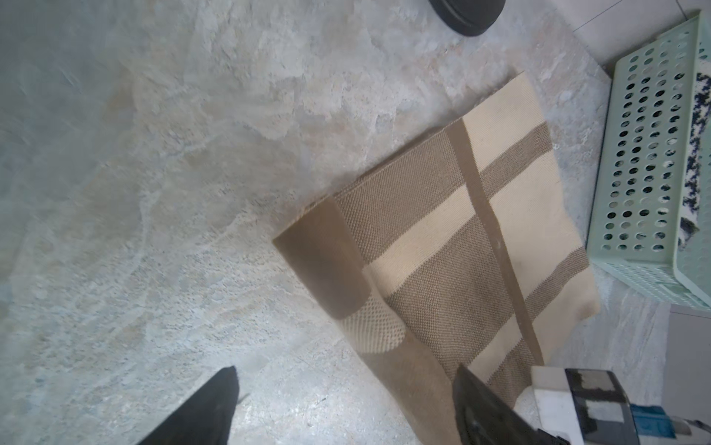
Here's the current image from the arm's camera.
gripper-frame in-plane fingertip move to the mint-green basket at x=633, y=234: 0.362 metres right, 0.057 metres down
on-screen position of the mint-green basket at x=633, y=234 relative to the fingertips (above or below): above
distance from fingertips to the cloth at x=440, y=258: 0.169 metres
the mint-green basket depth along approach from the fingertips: 0.216 metres
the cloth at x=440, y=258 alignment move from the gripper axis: 0.089 metres right, 0.042 metres down
